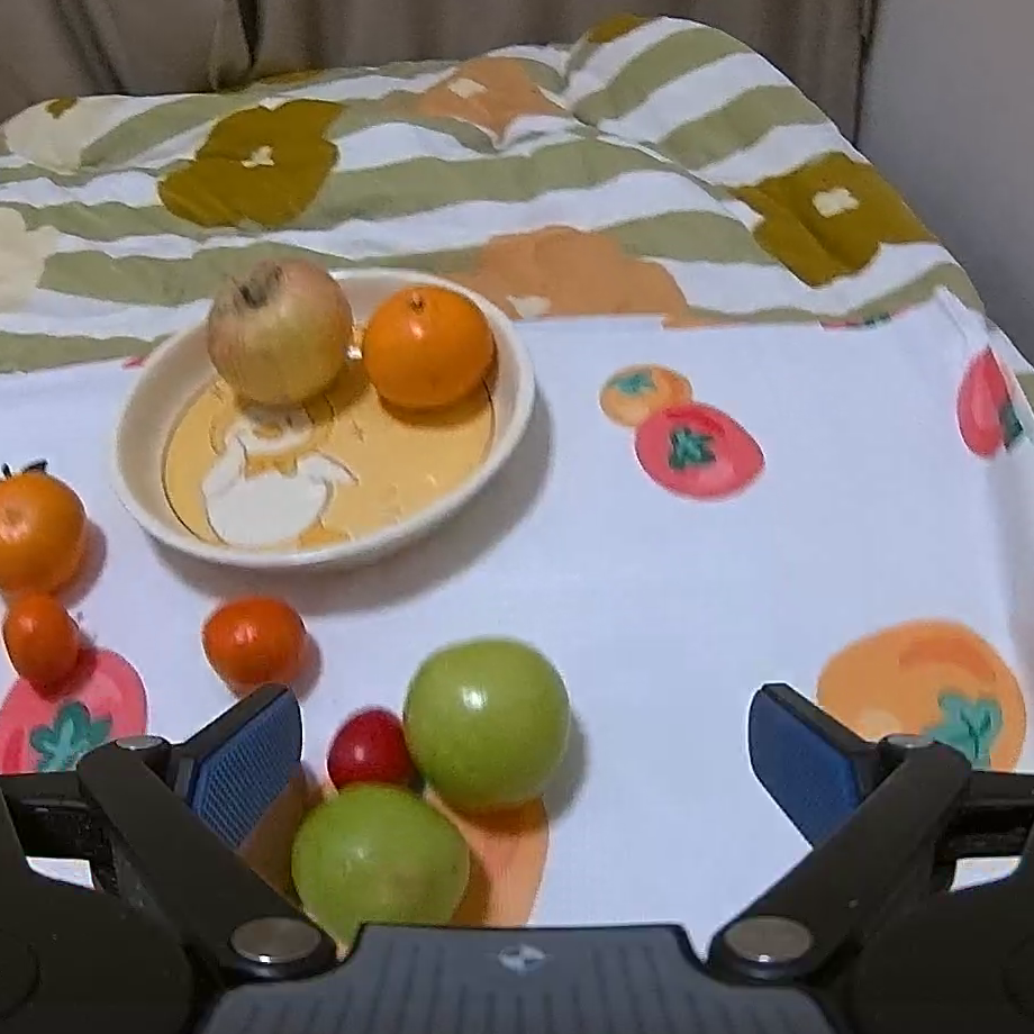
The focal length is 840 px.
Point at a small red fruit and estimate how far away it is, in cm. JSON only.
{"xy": [371, 752], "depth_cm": 26.4}
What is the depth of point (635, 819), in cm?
27.0
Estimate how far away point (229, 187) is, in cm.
94.6
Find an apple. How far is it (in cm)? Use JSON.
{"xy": [483, 707], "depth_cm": 25.2}
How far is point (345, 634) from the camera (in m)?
0.325
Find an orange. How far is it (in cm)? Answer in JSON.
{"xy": [427, 342], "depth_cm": 37.3}
